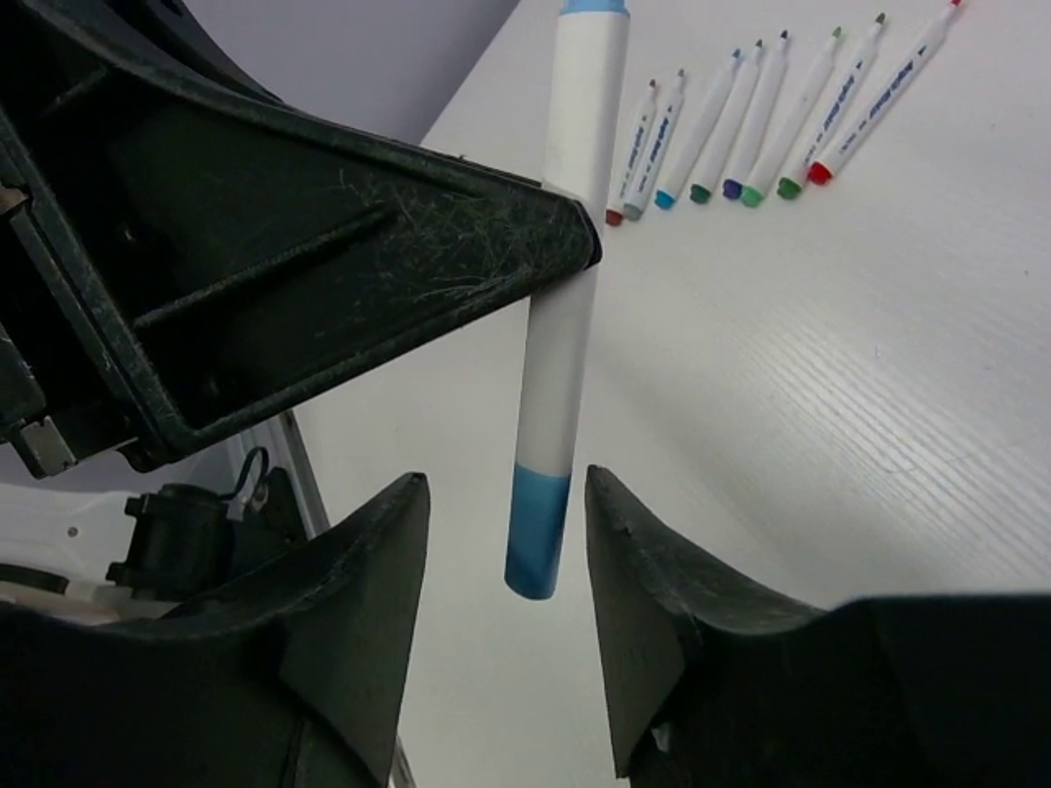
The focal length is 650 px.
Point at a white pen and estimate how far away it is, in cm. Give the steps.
Pixel: (674, 176)
Edge pixels: (660, 205), (738, 49)
Span in the image = √((738 − 660)² + (205 − 49)²) = 174 px
Physical span ≈ 11.3 cm
Distance from the camera = focal length × physical span ÷ span in the image = 650 × 11.3 ÷ 174 = 42.2 cm
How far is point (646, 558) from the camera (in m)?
0.090
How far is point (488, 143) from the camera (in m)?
0.577
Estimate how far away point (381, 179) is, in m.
0.115
